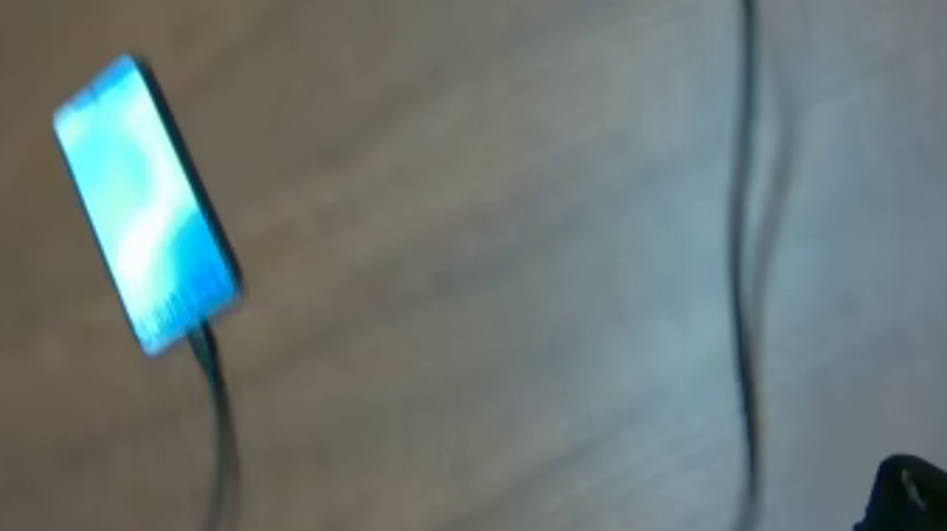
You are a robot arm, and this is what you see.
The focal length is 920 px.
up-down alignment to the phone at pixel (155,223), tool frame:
0.171 meters down
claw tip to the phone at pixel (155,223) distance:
0.444 meters
